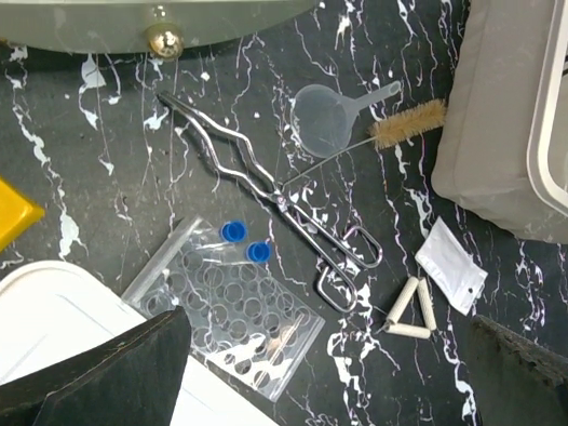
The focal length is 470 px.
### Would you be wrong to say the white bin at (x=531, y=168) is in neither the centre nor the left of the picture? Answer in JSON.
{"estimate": "no"}

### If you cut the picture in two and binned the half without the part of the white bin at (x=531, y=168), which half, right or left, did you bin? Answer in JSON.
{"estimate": "left"}

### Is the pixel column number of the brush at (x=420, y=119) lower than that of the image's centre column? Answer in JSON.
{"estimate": "no"}

